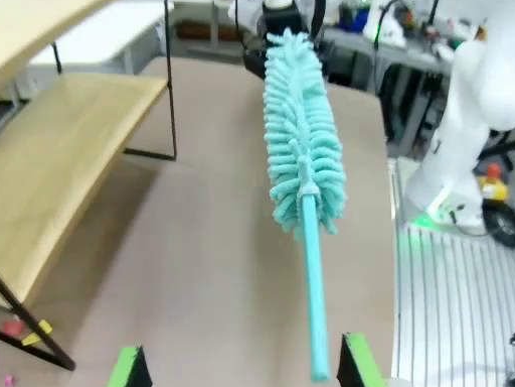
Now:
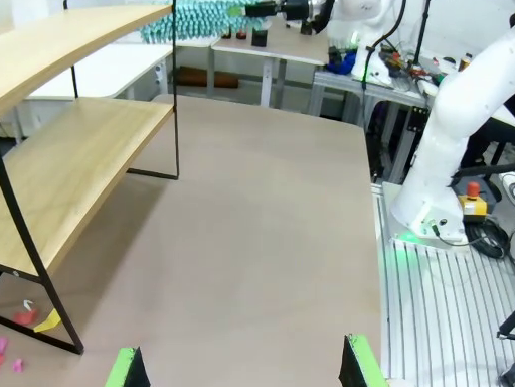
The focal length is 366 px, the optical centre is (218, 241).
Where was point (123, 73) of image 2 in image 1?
[118, 35]
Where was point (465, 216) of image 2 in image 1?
[483, 200]
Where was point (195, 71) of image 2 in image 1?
[198, 25]
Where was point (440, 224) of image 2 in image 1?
[457, 209]
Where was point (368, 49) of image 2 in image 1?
[381, 9]
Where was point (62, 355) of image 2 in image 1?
[54, 371]
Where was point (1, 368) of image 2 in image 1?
out of view
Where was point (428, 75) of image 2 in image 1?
[443, 38]
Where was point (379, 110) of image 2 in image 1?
[390, 70]
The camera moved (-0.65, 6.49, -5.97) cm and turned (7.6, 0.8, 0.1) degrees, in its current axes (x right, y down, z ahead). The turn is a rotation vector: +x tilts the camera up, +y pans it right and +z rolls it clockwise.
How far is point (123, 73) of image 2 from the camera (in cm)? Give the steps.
In image 1: (118, 35)
Lens distortion: too large to triangulate
Estimated depth: about 117.9 cm
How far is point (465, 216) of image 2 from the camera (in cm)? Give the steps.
In image 1: (483, 200)
Lens distortion: too large to triangulate
Estimated depth: about 84.4 cm
